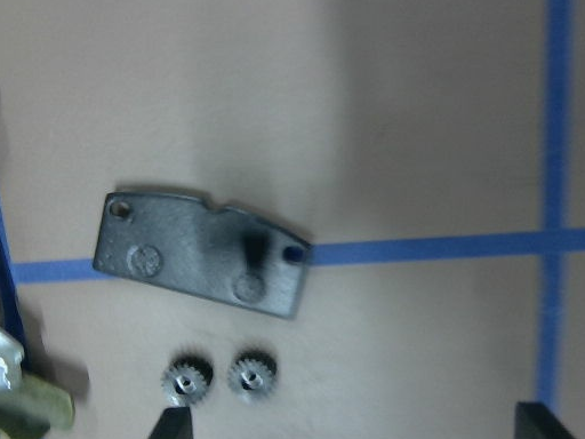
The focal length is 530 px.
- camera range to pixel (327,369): 239 mm
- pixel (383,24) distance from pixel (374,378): 152 mm
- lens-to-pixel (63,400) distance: 231 mm
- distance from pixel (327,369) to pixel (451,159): 108 mm
